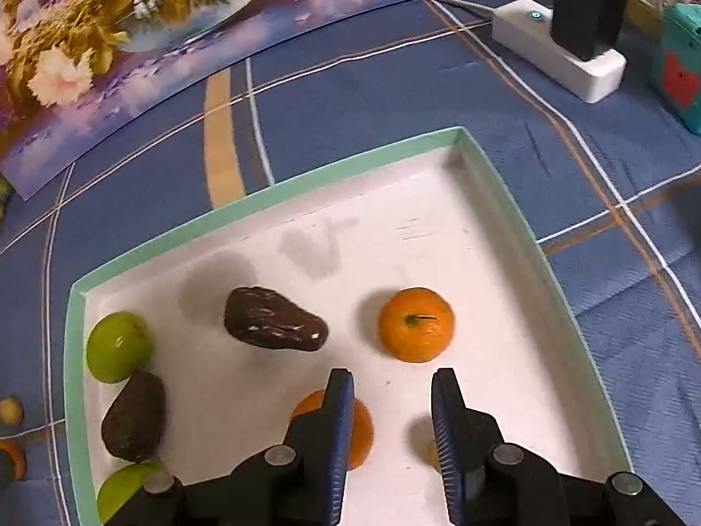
Measuring sideways from the power strip, which edge of the frame, right or left, could a ruler reach in the shortest distance?
Answer:
Right
Facing the lens head-on, would the power strip be off to your left or right?
Answer:
Left
If you cropped rows off the bottom of the photo one at a time, which of the power strip or the orange fruit at (417,320) would disappear first?
Answer:
The orange fruit
Which would a lidar pulse from the camera bounce back from later: the orange fruit at (417,320) or the power strip?
Answer:
The power strip
Suppose a depth sensor read the orange fruit at (417,320) as exactly as far away as the power strip, and the reading for the power strip was accurate. Was the reading for the orange fruit at (417,320) too low or too high?
Answer:
Too high
